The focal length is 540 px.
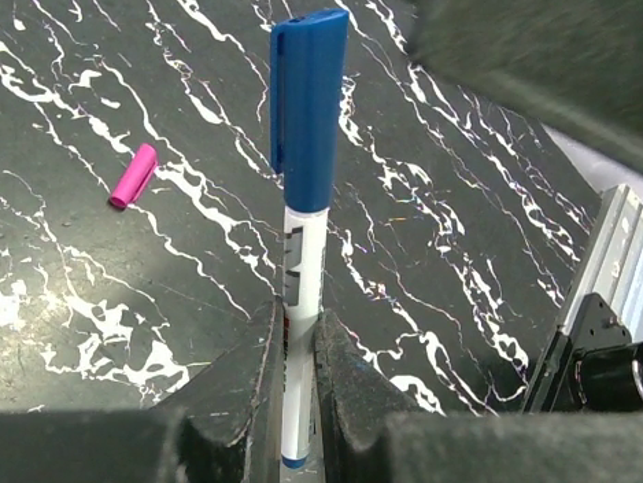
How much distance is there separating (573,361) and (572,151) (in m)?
0.269

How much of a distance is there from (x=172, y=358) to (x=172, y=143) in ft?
0.455

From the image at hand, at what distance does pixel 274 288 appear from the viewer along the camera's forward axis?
0.353 m

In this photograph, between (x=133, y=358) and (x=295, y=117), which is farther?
(x=133, y=358)

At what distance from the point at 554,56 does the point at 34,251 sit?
27.5 cm

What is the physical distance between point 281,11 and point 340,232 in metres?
0.194

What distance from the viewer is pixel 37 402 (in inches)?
10.11

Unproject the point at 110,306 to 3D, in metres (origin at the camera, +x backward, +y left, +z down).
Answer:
(-0.292, 0.116, 0.036)

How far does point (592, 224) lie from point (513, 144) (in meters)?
0.137

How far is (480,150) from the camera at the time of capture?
1.746ft

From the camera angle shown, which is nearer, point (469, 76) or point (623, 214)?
point (469, 76)

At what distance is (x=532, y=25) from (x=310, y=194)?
0.056 metres

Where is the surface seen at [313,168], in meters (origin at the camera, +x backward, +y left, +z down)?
(-0.113, 0.002, -0.015)

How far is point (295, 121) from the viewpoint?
10.7 cm

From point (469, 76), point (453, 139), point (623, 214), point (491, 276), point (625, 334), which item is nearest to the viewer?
point (469, 76)

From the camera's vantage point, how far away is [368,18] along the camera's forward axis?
1.657ft

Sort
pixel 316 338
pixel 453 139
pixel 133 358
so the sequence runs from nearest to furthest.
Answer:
pixel 316 338 → pixel 133 358 → pixel 453 139

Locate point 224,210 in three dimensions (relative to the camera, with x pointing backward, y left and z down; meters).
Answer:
(-0.352, 0.064, -0.020)

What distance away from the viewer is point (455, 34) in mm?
73

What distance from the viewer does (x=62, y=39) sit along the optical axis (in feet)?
1.081

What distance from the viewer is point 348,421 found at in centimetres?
7.4

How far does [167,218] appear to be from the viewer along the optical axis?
1.078ft

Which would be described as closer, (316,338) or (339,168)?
(316,338)
